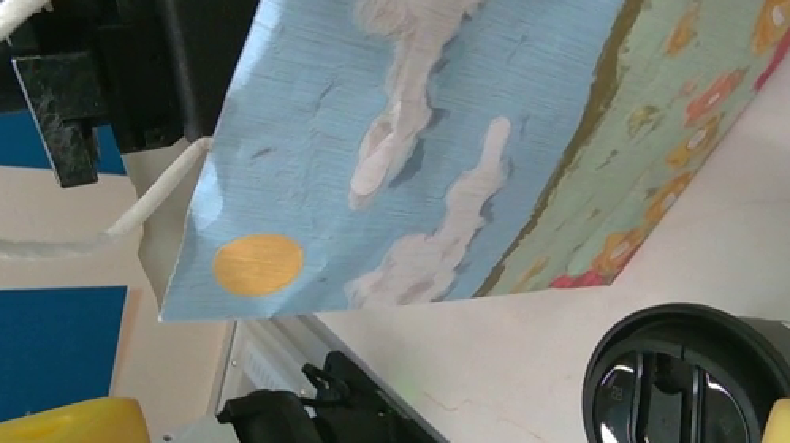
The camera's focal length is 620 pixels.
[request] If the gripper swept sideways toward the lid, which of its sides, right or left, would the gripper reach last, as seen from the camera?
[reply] right
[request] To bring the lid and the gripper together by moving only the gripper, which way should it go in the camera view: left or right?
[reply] right
